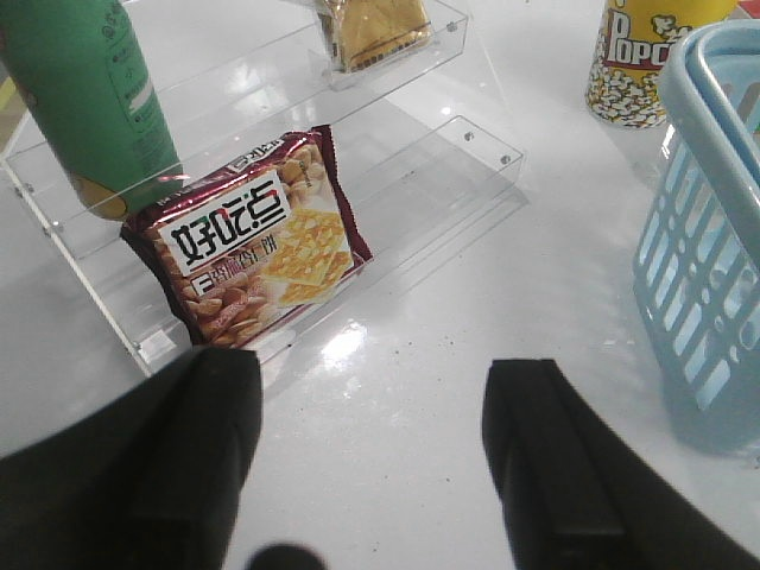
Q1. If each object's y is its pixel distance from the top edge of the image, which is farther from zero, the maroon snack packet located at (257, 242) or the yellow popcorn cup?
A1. The maroon snack packet

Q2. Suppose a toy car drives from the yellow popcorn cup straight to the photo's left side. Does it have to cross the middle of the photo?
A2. Yes

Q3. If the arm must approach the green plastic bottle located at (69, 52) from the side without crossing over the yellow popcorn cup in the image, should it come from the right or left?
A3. Left

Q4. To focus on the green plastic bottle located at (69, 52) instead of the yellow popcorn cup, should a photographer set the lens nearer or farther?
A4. Nearer

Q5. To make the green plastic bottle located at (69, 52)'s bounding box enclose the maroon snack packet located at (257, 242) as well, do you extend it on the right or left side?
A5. Right

